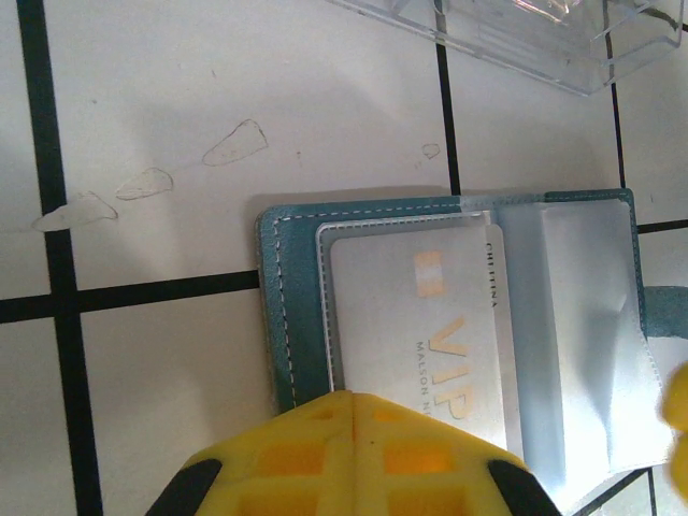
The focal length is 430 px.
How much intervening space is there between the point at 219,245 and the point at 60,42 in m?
0.046

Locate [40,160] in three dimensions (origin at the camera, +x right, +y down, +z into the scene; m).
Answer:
(-0.053, -0.017, 0.073)

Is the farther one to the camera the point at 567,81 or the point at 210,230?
the point at 567,81

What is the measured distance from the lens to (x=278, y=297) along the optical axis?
9.2 centimetres

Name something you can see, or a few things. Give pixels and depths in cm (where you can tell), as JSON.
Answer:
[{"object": "clear plastic tray", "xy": [516, 38]}, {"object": "pale credit card", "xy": [425, 323], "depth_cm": 10.6}]

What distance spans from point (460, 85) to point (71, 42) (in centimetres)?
10.1

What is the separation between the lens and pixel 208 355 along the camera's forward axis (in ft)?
0.285

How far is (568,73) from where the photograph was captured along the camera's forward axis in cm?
15.8

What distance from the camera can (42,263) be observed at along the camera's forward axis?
0.073 meters

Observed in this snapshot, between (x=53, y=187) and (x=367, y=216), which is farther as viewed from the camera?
(x=367, y=216)

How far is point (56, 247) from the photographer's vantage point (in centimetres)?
7.4

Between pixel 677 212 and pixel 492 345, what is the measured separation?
0.154m

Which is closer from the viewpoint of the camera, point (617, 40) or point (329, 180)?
point (329, 180)

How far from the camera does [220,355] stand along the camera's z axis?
8.8 cm

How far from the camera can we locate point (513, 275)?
12.5 cm

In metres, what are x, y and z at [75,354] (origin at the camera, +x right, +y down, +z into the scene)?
(-0.047, 0.017, 0.075)

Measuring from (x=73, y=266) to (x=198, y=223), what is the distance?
24mm

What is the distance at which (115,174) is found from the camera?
0.261 ft
